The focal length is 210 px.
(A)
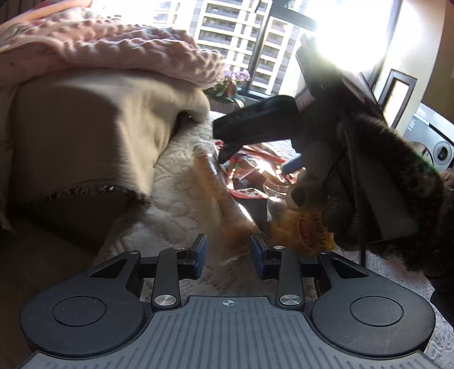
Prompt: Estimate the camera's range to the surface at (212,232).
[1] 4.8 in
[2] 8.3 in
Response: [2] 8.3 in

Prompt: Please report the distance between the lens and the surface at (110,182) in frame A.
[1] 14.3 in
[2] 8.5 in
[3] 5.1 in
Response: [3] 5.1 in

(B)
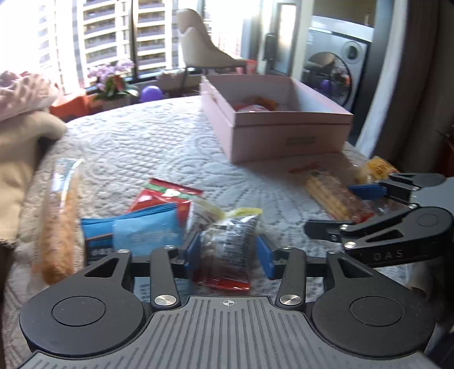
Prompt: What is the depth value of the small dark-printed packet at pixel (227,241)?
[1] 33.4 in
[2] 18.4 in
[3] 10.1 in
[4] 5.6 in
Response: [4] 5.6 in

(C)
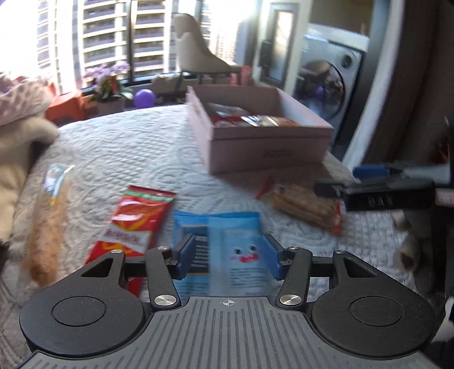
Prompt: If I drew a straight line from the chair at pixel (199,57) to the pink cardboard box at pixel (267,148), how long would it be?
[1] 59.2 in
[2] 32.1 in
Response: [1] 59.2 in

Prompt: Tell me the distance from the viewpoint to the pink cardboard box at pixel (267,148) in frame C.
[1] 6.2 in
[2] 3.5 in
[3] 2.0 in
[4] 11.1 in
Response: [4] 11.1 in

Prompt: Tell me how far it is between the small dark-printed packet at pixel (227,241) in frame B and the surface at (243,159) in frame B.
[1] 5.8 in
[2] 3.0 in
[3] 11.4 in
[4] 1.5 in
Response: [1] 5.8 in

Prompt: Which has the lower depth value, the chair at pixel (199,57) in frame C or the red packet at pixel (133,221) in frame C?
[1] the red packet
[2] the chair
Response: [1] the red packet

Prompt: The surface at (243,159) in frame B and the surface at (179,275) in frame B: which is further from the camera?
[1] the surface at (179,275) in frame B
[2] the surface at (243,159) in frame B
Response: [2] the surface at (243,159) in frame B

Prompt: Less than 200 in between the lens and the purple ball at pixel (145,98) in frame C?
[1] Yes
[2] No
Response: [1] Yes

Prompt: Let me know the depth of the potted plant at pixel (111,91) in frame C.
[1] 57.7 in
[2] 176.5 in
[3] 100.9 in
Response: [1] 57.7 in

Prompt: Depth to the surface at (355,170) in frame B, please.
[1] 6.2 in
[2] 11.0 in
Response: [2] 11.0 in

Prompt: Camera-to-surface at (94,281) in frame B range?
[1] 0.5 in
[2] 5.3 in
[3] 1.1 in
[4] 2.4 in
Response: [4] 2.4 in

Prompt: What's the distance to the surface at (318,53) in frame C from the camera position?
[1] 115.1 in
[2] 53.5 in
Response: [2] 53.5 in

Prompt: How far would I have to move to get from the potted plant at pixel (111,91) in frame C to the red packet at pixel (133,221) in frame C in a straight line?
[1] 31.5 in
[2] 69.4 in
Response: [2] 69.4 in

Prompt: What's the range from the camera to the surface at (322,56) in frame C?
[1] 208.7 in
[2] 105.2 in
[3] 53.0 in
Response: [3] 53.0 in

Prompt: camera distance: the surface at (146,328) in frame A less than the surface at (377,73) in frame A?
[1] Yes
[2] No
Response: [1] Yes

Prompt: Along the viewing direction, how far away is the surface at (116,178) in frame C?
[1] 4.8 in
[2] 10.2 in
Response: [2] 10.2 in

